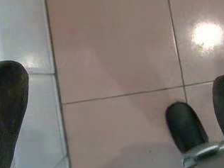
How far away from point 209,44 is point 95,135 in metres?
0.330

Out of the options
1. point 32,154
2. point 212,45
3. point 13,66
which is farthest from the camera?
point 212,45

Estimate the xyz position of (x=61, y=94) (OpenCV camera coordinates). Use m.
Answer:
(-0.120, 0.024, 0.683)

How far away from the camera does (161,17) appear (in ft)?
2.138

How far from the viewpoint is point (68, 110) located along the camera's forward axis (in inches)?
26.81

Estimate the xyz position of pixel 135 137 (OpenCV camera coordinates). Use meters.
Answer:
(0.053, 0.120, 0.664)

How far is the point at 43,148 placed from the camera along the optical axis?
56.7 cm

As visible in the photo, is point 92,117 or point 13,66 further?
point 92,117

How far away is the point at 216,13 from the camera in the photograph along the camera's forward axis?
0.639 meters

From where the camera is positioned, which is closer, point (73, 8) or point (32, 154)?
point (32, 154)

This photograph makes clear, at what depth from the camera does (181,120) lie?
640 millimetres

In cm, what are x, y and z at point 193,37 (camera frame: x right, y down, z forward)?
(18.4, -10.4, 64.6)

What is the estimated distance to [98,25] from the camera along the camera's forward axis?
26.32 inches

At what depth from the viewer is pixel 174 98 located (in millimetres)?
652

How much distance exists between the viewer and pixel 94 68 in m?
0.672

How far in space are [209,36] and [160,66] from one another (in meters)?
0.127

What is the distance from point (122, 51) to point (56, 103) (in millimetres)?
195

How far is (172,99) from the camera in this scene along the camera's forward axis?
653 millimetres

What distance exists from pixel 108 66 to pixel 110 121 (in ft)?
0.416

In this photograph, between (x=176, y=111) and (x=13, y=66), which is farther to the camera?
(x=176, y=111)

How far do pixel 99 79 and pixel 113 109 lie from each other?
3.01 inches

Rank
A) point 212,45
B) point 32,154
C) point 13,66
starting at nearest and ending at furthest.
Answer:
point 13,66
point 32,154
point 212,45

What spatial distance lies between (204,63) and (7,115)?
0.612m
